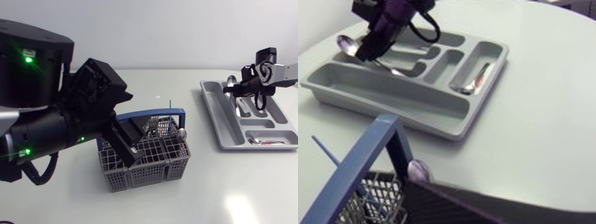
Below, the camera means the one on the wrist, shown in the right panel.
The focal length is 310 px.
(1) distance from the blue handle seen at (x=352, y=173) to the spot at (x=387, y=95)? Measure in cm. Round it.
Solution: 43
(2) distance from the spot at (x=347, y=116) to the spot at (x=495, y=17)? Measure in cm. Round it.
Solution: 51
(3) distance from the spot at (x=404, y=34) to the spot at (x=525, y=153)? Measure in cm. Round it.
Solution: 44
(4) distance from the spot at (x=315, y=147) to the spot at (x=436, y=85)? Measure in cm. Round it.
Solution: 24
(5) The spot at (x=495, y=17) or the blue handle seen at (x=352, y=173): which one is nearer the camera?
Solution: blue handle seen at (x=352, y=173)
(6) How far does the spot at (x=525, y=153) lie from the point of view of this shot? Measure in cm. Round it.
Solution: 46
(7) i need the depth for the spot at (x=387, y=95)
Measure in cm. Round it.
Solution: 60
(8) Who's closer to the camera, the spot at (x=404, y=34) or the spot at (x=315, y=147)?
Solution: spot at (x=315, y=147)
